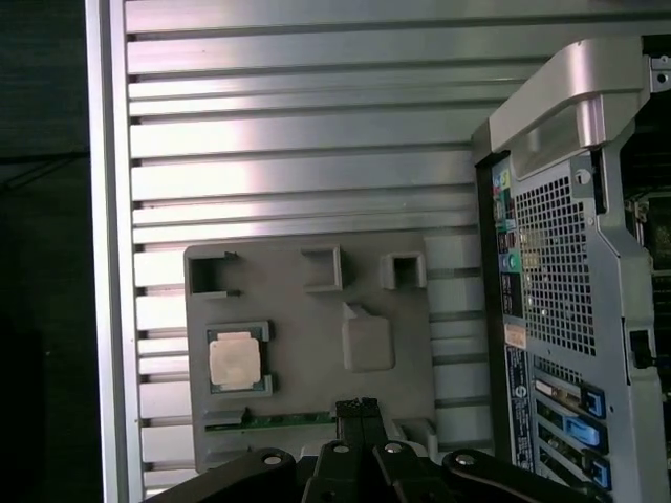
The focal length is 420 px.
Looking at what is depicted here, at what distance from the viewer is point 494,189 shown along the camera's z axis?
368 mm

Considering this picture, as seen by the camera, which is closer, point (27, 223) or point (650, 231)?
point (650, 231)

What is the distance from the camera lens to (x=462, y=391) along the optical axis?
38.2 centimetres

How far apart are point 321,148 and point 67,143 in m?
1.190

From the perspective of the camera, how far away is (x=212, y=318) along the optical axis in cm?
37.4

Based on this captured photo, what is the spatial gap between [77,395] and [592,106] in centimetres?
140.2

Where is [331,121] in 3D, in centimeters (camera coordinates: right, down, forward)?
(-0.2, -12.7, 39.0)

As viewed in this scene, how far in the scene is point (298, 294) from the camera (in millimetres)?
377

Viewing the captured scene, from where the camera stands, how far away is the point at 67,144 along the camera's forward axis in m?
1.244

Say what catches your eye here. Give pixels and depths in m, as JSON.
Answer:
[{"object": "green memory stick", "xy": [282, 420], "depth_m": 0.360}, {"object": "bright square", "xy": [234, 358], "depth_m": 0.358}]

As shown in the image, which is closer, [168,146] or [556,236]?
[556,236]

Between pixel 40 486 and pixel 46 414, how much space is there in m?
0.206

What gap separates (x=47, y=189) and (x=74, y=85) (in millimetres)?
327

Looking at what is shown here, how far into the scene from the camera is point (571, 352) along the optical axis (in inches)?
10.43

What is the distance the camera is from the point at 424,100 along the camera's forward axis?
393 mm

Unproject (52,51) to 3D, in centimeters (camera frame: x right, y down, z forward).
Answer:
(-85.8, -62.4, 125.8)

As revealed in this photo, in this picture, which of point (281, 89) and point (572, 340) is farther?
point (281, 89)

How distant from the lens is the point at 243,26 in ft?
1.288
